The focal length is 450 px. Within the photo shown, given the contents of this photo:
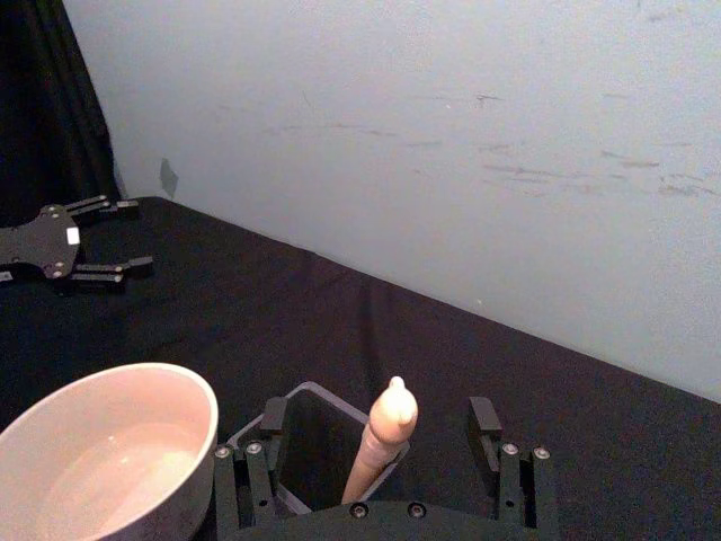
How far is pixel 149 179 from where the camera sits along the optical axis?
0.858 meters

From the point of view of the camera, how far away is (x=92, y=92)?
851 millimetres

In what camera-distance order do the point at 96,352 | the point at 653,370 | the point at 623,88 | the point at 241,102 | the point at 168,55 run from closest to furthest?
1. the point at 623,88
2. the point at 653,370
3. the point at 96,352
4. the point at 241,102
5. the point at 168,55

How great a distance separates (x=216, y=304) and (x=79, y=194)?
59.4cm

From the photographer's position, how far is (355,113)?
0.478 metres

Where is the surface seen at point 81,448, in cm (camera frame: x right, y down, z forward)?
(-19.0, 12.1, 30.1)

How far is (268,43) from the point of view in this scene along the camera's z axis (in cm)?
51.8

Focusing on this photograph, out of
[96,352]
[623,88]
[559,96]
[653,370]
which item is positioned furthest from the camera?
[96,352]

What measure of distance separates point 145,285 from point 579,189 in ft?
1.634

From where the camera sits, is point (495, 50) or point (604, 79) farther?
point (495, 50)

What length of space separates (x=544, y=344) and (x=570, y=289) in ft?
0.194

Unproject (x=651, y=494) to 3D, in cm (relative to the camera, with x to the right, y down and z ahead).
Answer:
(19.2, 14.6, 28.7)

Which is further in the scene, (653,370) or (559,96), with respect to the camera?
(653,370)

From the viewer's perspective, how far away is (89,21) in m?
0.764

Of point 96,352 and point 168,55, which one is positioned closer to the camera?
point 96,352

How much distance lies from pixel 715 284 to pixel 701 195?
0.069 m

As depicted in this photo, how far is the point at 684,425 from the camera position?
333 millimetres

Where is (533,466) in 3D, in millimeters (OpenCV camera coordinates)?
(51, 57, 128)

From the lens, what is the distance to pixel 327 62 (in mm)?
474

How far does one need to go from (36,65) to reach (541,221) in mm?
903

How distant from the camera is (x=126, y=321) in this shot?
1.597ft

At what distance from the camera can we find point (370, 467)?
178 millimetres

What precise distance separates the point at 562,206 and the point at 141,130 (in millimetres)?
739
